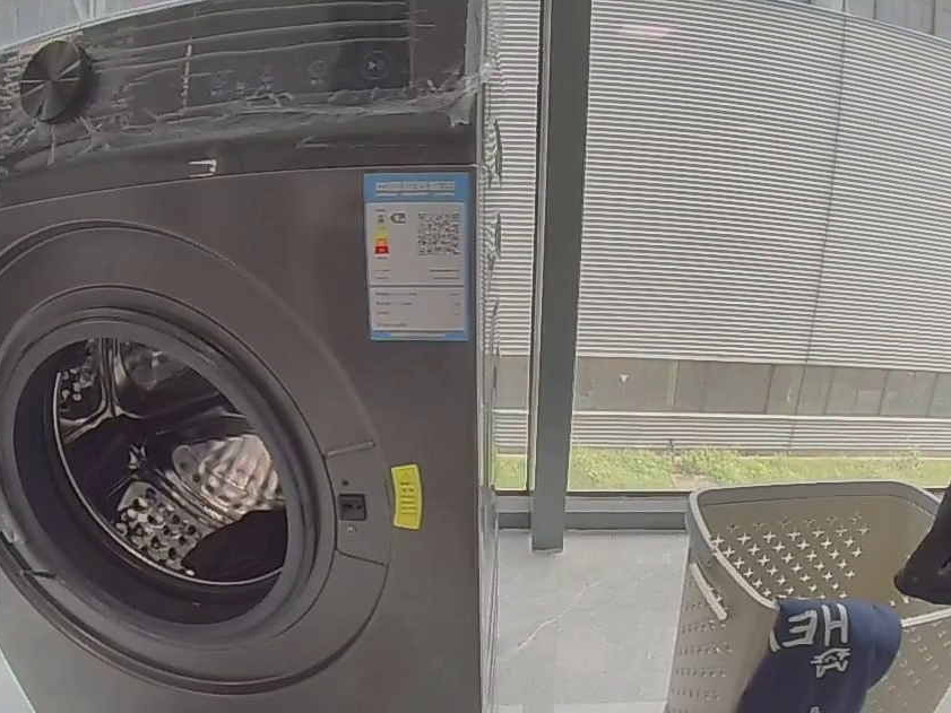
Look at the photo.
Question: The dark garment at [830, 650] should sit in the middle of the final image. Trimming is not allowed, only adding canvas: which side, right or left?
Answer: Right

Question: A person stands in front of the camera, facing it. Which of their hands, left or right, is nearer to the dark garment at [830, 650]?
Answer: Left

